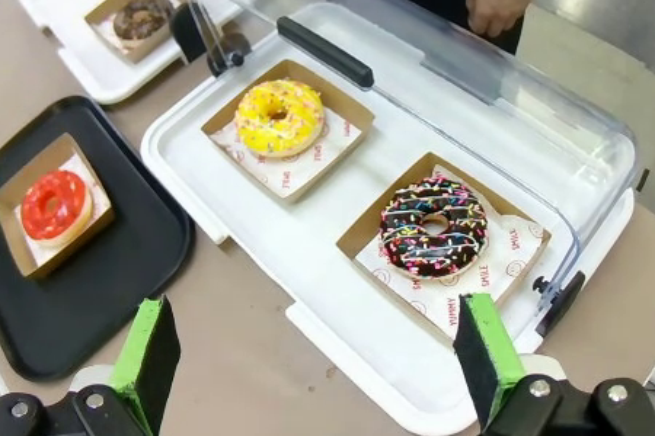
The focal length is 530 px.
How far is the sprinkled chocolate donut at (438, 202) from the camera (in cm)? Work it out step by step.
Physical span ≈ 9.2 cm
Edges: (384, 246), (484, 209)
Apparent span = √((484 - 384)² + (246 - 209)²) = 107 px
Depth = focal length · physical span / apparent span = 530 · 9.2 / 107 = 45.6 cm
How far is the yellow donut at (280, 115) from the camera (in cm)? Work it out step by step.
Physical span ≈ 9.6 cm
Edges: (235, 118), (323, 118)
Apparent span = 323 - 235 = 88 px
Depth = focal length · physical span / apparent span = 530 · 9.6 / 88 = 57.8 cm
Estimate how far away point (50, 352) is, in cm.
46.5
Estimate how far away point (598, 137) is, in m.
0.480
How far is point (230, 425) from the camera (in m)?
0.406
